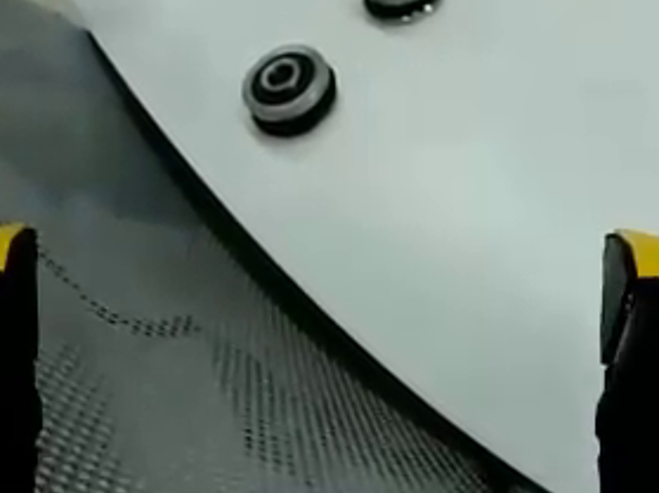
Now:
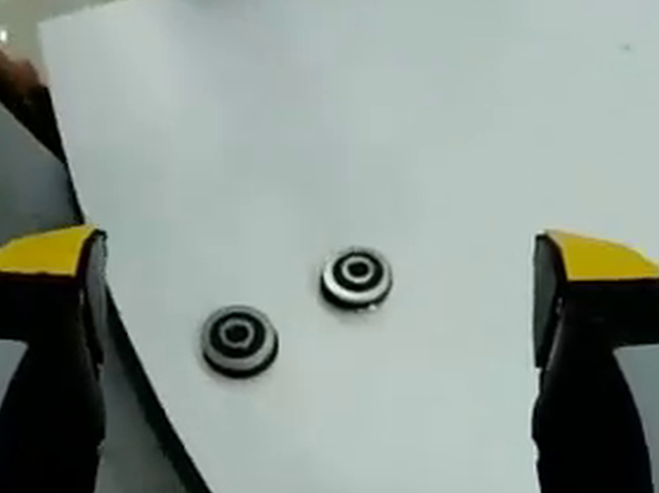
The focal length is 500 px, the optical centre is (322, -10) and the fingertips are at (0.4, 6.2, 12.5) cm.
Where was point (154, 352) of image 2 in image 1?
[194, 140]
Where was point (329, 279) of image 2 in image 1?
out of view
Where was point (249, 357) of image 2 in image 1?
[299, 97]
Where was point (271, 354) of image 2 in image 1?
[326, 92]
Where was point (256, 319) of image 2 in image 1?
[300, 54]
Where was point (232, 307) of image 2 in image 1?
[272, 52]
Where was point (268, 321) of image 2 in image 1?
[314, 54]
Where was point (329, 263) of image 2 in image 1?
out of view
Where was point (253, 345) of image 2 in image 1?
[302, 82]
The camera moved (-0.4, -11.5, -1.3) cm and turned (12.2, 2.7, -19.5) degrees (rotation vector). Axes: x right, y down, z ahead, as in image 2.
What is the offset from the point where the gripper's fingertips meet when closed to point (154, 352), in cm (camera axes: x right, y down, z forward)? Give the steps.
Same point in image 1: (194, 140)
Lens distortion: too large to triangulate
Estimated depth ≈ 22.4 cm
Right of the camera ≈ -9.8 cm
Down from the camera ≈ 21.2 cm
From the fingertips = (right, down, depth) − fingertips = (-9.8, 21.2, 22.4) − (0.4, 6.2, 12.5) = (-10.2, 15.0, 9.9) cm
Between the fingers? no
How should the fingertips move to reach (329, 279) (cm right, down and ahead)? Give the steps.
Same point in image 1: out of view, so can't triangulate
Estimated depth ≈ 26.5 cm
Right of the camera ≈ 0.4 cm
Down from the camera ≈ 17.4 cm
From the fingertips = (right, down, depth) − fingertips = (0.4, 17.4, 26.5) − (0.4, 6.2, 12.5) = (0.0, 11.2, 14.0) cm
Between the fingers? no
